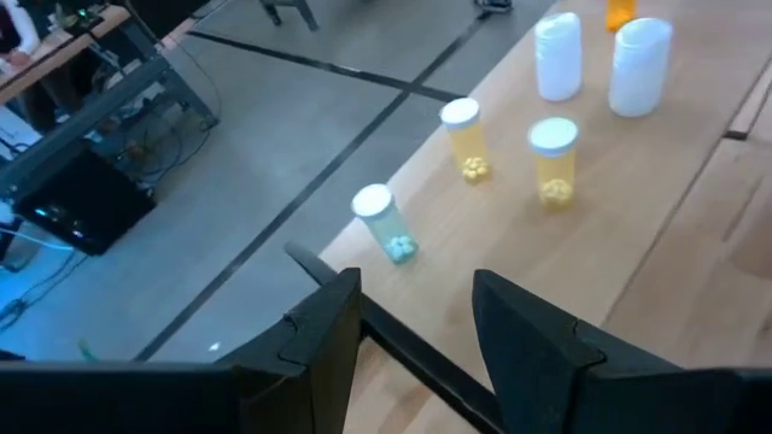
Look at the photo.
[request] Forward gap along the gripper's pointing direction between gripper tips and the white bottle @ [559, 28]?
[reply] 22.5 cm or so.
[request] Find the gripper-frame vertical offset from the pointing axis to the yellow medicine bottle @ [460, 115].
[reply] Move 3.2 cm up.
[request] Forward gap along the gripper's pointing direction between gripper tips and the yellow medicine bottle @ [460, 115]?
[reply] 18.0 cm or so.
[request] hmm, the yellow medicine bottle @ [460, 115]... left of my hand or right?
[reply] Looks like right.
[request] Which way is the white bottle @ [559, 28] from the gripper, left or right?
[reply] I'd say right.
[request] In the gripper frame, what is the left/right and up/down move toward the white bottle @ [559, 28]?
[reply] You'd move 11.6 cm right and 9.1 cm up.
